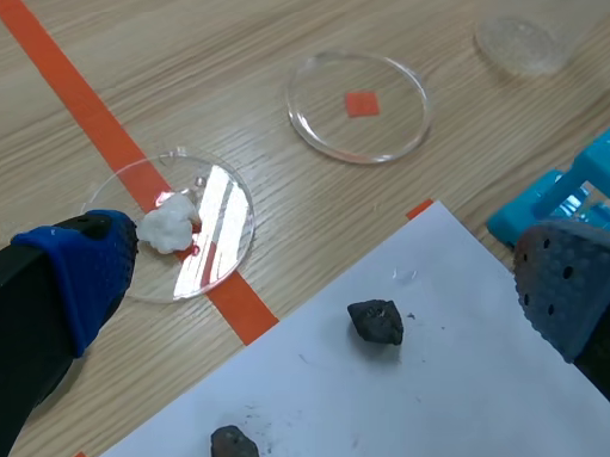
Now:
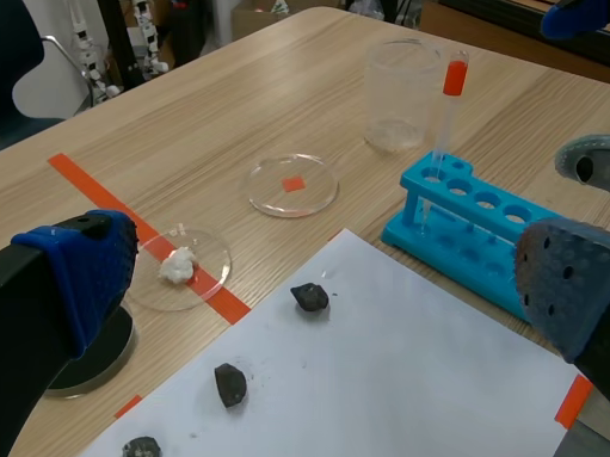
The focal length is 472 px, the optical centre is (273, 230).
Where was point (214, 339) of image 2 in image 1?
[214, 367]
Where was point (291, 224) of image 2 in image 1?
[353, 176]
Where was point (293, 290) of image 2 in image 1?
[351, 308]
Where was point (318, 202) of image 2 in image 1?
[397, 143]
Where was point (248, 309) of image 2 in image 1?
[274, 320]
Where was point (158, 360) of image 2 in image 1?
[122, 392]
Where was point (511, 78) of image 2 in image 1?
out of view
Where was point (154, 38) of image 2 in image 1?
out of view
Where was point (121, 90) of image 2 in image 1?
out of view
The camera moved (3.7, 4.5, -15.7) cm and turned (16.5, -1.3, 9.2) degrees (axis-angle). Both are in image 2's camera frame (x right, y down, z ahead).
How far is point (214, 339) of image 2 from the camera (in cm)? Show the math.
Same point in image 1: (214, 367)
Lens distortion: small
Corrected for the turn = (214, 367) rotated by (-16.5, 1.3, -9.2) degrees = (255, 540)
Parallax in y = 540 − 339 = 201 px
Pixels from centre = 540 − 230 = 310 px
Depth = (focal length × move down − pixels from centre × move ahead) / parallax = (472 × 4.5 − 310 × (-15.7)) / 201 = (2124 − (-4867)) / 201 = 6991 / 201 = 34.8 cm
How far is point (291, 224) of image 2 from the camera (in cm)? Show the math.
Same point in image 1: (353, 176)
Lens distortion: small
Corrected for the turn = (353, 176) rotated by (-16.5, 1.3, -9.2) degrees = (366, 299)
Parallax in x = 366 − 291 = 75 px
Pixels from centre = 366 − 273 = 93 px
Depth = (focal length × move right − pixels from centre × move ahead) / parallax = (472 × 3.7 − 93 × (-15.7)) / 75 = (1746.4 − (-1460.1)) / 75 = 3206.5 / 75 = 42.8 cm
